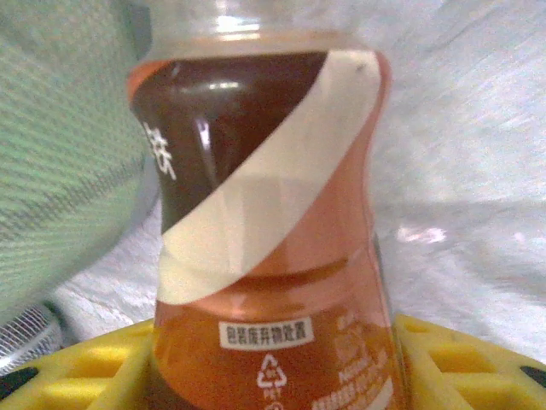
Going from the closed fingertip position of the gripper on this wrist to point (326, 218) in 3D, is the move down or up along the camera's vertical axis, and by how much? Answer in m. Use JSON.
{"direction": "up", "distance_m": 0.033}

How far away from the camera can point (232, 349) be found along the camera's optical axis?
5.8 centimetres

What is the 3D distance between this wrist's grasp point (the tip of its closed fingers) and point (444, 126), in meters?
0.085

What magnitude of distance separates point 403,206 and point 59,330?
0.237m

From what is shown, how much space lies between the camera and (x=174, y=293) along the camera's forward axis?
0.213 ft

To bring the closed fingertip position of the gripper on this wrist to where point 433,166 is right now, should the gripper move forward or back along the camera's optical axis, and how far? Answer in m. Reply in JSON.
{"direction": "forward", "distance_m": 0.023}

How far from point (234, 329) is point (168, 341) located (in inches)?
0.63

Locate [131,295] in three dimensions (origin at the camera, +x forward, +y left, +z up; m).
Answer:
(0.200, 0.086, -0.055)

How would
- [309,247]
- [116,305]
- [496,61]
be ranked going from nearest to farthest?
1. [309,247]
2. [496,61]
3. [116,305]

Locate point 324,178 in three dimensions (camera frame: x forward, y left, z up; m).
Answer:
(0.060, -0.009, 0.005)

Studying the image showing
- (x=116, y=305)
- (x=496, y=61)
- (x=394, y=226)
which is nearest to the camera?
(x=496, y=61)

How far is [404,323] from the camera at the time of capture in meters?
0.083

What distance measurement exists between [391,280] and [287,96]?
10.8cm

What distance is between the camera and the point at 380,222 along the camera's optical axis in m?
0.131

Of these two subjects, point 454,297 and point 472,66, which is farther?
point 454,297

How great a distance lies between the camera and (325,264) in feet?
0.205

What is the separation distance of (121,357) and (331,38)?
11.1 centimetres

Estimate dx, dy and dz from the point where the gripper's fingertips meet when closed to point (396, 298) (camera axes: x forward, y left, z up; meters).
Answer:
(0.048, -0.051, -0.004)

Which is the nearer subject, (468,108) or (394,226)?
(468,108)

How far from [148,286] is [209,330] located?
147mm

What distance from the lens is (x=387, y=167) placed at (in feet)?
0.401

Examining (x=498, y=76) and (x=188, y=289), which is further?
(x=498, y=76)

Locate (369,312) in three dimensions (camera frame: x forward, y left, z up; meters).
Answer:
(0.067, -0.019, -0.022)

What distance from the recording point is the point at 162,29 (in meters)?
0.129

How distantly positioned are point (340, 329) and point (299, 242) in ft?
0.059

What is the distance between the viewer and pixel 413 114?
113 millimetres

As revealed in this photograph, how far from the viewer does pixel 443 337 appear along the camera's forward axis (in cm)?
7.4
